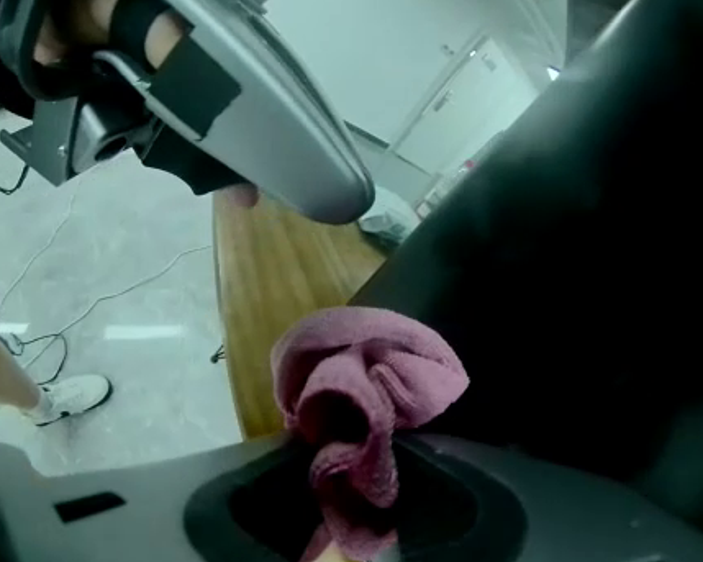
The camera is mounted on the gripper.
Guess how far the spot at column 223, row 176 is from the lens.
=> Approximately 0.112 metres
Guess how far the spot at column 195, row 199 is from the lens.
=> Approximately 1.345 metres
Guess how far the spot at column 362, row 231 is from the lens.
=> Approximately 0.507 metres
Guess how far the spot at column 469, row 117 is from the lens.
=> Approximately 3.087 metres
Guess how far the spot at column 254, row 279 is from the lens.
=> Approximately 0.291 metres
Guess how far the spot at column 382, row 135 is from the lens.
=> Approximately 3.158 metres
